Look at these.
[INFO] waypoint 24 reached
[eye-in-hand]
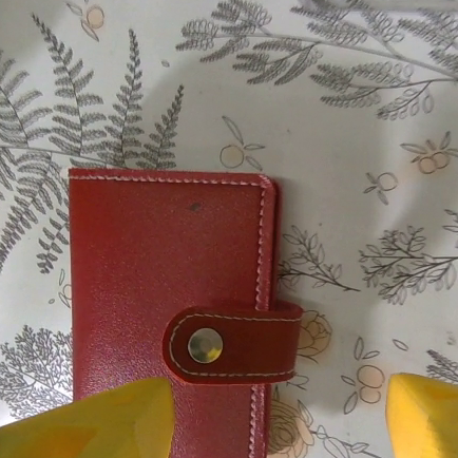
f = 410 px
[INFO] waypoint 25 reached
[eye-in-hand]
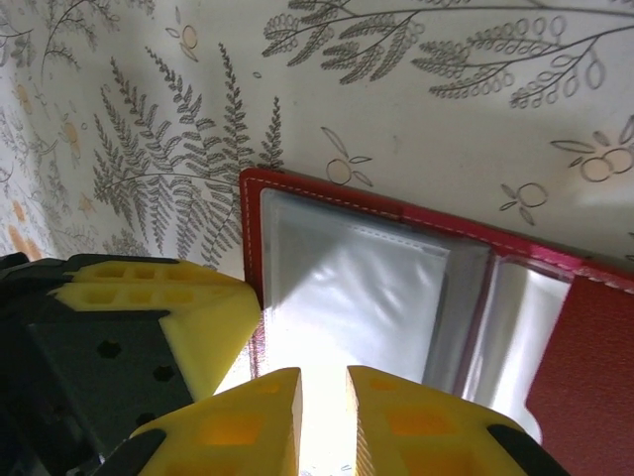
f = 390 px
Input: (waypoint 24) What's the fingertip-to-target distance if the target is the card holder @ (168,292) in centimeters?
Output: about 5.6 cm
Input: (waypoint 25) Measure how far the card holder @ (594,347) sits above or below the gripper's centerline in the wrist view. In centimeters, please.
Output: up by 1.5 cm
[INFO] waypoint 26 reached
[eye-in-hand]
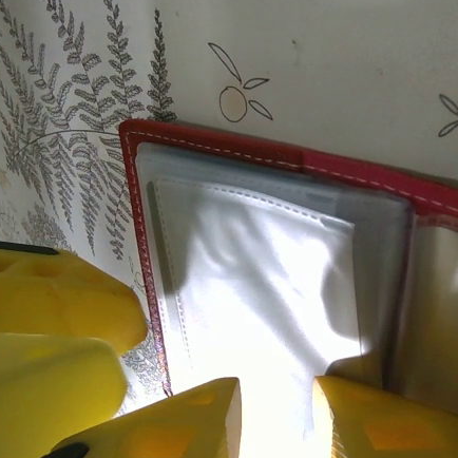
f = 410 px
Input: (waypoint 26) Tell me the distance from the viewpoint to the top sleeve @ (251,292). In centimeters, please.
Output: about 9.7 cm
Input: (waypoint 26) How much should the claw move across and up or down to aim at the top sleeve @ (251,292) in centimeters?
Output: left by 0.7 cm, then up by 1.9 cm
